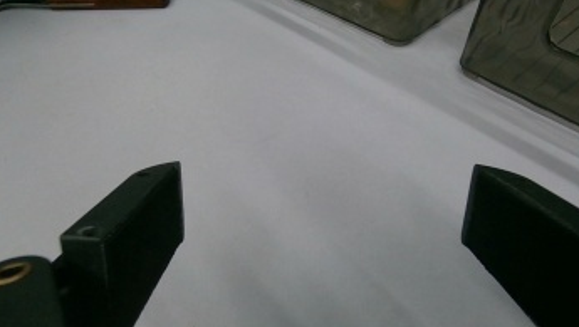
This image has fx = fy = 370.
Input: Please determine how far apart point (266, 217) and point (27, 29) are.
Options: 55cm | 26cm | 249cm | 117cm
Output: 26cm
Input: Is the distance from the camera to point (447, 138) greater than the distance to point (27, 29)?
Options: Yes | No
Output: No
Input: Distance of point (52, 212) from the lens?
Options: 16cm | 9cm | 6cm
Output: 16cm
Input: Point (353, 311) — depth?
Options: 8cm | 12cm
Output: 12cm
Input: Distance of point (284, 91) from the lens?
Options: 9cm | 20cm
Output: 20cm
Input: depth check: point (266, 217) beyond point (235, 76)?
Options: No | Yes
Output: No
